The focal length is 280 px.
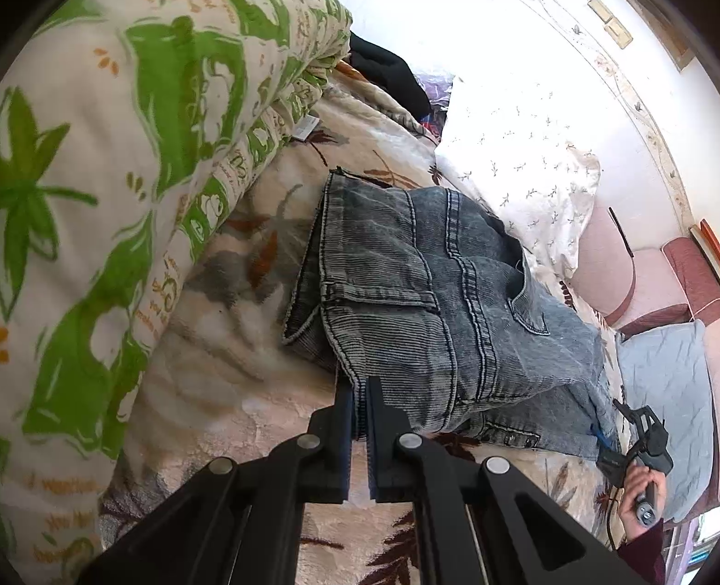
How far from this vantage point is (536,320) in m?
0.216

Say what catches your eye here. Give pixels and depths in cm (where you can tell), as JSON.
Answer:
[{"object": "black garment", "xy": [389, 73], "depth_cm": 39.2}, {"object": "rolled quilt", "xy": [108, 202]}, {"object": "pink cushion", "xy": [610, 276]}, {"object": "small white tag", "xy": [305, 129], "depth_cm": 29.1}, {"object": "pale blue pillow", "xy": [665, 387]}, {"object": "pants", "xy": [435, 308], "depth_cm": 17.5}]

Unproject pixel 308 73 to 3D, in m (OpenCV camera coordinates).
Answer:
(-0.055, -0.247, 0.241)

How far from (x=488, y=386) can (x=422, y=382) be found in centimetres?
4.9

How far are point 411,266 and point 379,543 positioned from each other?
0.610 feet

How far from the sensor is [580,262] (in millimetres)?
561

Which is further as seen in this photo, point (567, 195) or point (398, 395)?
point (567, 195)

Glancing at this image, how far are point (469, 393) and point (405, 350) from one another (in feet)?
0.164

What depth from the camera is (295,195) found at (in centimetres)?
23.4

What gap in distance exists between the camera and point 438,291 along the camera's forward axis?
0.188 metres

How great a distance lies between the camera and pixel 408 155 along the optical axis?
40.3 cm

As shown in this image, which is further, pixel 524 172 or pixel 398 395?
pixel 524 172

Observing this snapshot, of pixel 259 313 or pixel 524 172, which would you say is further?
pixel 524 172

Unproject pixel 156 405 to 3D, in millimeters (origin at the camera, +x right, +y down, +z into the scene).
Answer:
(-106, 57, 109)

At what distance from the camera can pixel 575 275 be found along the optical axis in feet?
1.915

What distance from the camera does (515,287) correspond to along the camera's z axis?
0.222 metres

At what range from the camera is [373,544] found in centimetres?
12.0

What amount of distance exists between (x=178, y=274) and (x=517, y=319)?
9.42 inches
